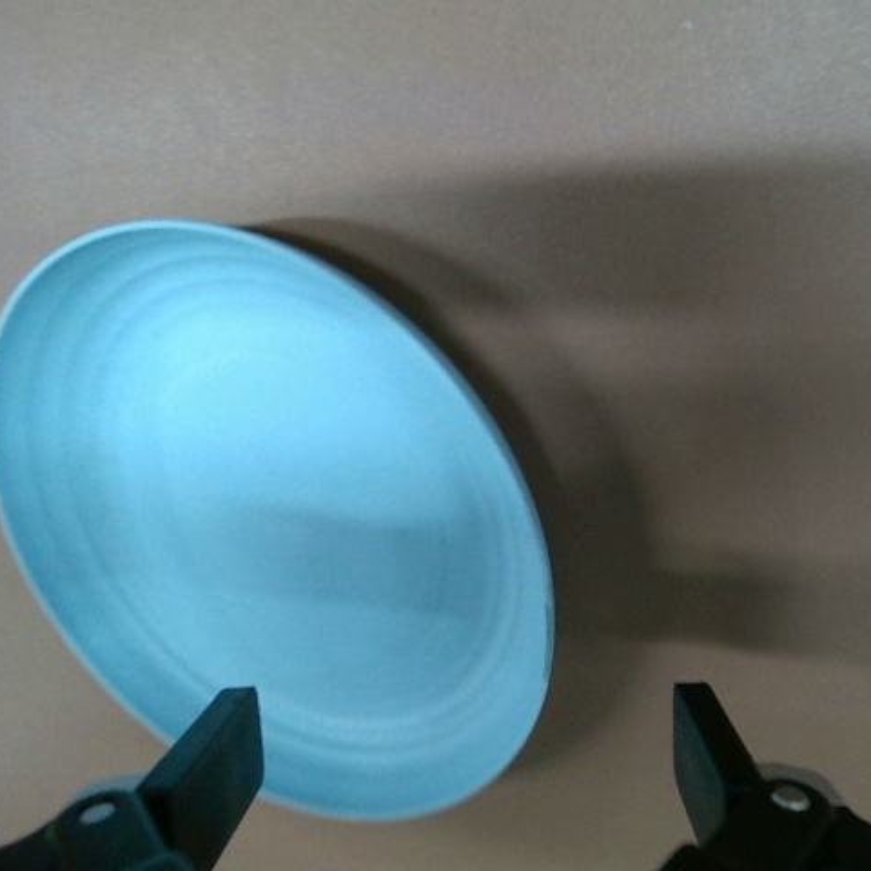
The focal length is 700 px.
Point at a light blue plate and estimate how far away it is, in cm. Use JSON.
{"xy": [254, 489], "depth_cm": 23.2}
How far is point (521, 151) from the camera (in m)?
0.165
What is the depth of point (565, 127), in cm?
15.9
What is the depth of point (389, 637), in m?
0.235
